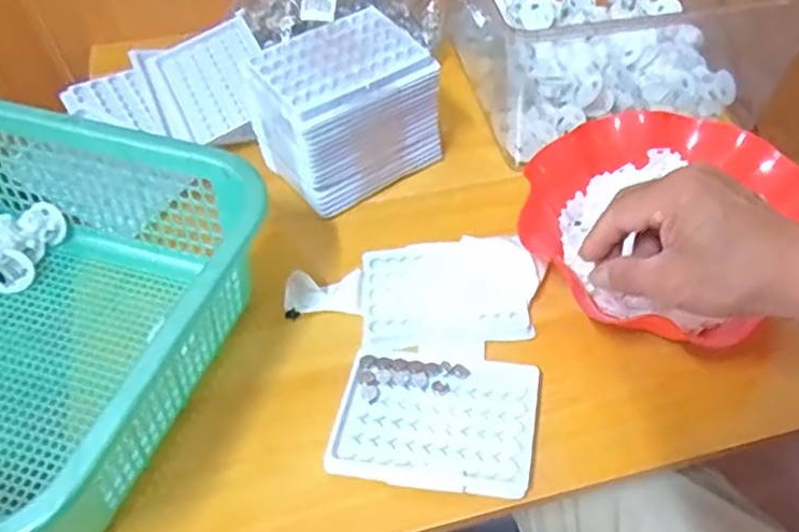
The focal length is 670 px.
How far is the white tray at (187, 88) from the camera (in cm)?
61.8
